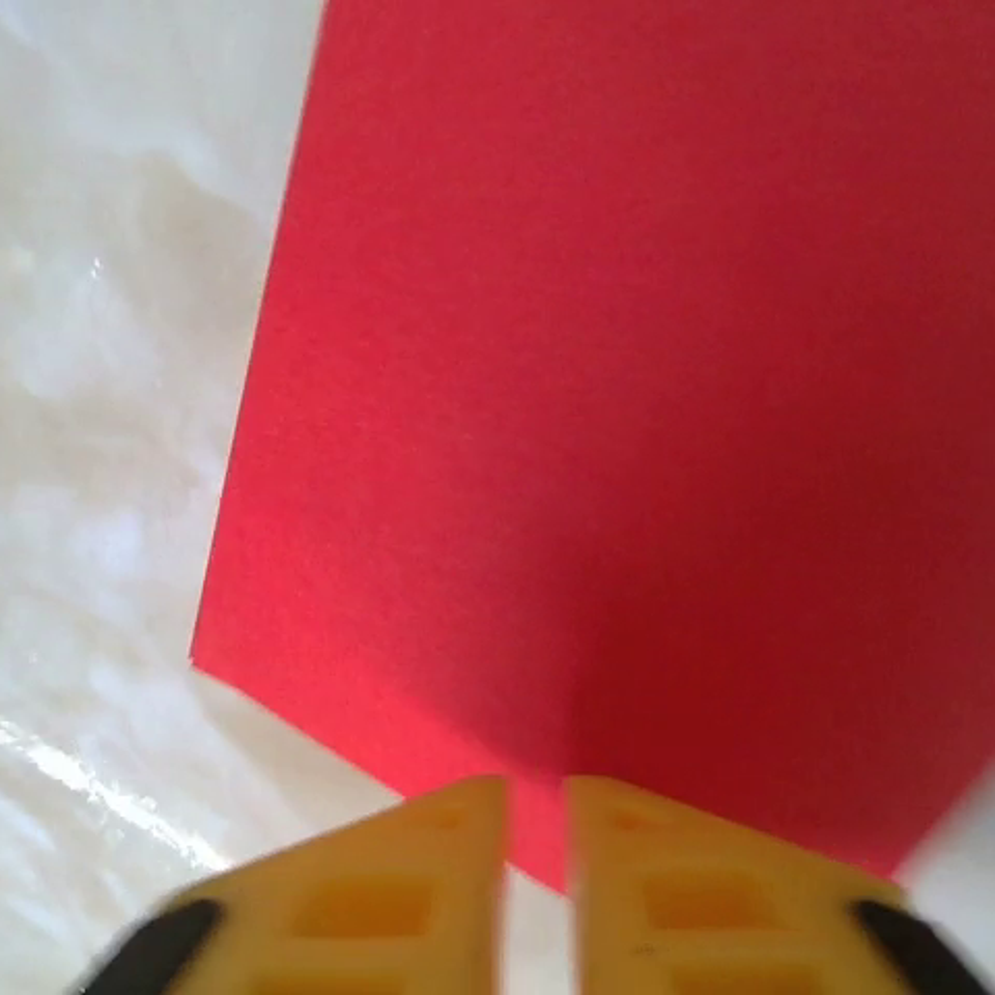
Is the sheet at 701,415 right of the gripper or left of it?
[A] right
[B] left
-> [A] right
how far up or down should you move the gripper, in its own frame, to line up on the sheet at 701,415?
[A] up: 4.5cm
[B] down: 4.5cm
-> [A] up: 4.5cm
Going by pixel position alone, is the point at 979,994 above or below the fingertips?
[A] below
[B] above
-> [A] below
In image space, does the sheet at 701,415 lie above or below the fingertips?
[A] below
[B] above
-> [B] above
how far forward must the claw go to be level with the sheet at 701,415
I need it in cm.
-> 1.0cm
